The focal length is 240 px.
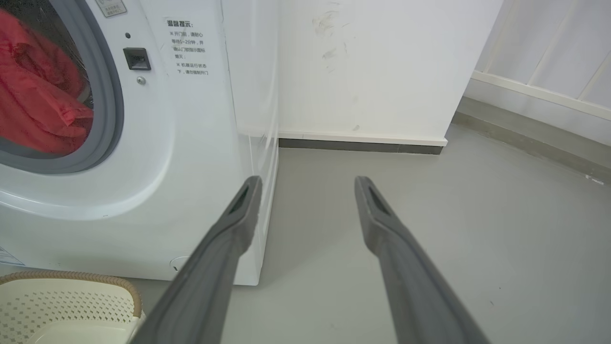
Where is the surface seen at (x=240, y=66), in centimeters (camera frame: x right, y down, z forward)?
(-7.4, -11.9, 27.4)

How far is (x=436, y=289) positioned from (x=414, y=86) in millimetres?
884

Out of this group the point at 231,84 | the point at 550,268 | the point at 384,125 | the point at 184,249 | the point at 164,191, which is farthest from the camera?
the point at 384,125

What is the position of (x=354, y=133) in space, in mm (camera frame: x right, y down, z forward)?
(196, -140, 929)

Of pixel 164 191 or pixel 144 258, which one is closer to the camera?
pixel 164 191

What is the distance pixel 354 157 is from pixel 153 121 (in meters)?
0.768

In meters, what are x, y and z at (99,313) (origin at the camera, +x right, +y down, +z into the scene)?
(-0.387, 0.272, 0.421)

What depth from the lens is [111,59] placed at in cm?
24.1

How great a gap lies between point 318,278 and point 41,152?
54.8 cm

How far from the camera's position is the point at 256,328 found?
46.2 centimetres

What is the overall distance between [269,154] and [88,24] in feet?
1.315

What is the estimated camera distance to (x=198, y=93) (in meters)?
0.241

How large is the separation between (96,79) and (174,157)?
0.371ft

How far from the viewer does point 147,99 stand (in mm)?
264

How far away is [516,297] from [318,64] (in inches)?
32.80

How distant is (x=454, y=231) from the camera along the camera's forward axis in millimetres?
674

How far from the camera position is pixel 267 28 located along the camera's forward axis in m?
0.466

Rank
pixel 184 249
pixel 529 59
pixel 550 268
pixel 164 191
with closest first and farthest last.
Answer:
pixel 164 191 → pixel 184 249 → pixel 550 268 → pixel 529 59

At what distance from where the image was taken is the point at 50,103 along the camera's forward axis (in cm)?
28.8

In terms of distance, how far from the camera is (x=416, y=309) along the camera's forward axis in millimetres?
61

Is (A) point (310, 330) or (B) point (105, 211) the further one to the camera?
(A) point (310, 330)

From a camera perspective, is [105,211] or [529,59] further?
[529,59]

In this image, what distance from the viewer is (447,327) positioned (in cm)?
5.5
